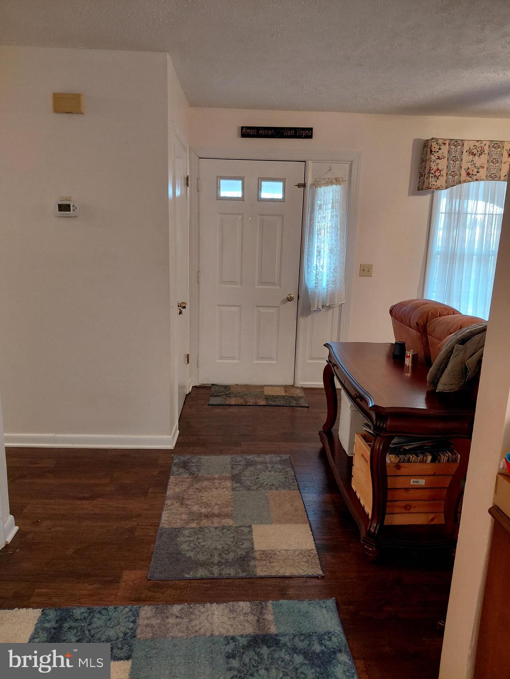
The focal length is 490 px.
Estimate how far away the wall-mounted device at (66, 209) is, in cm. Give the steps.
Endpoints: (54, 208), (78, 208)
Physical span: about 14.5 cm
Span in the image = 78 - 54 = 24 px
Depth = focal length * physical span / span in the image = 490 * 14.5 / 24 = 296.0 cm
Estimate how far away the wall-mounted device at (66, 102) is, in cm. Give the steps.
Endpoints: (52, 103), (83, 103)
Physical span: about 18.3 cm
Span in the image = 83 - 52 = 31 px
Depth = focal length * physical span / span in the image = 490 * 18.3 / 31 = 289.3 cm
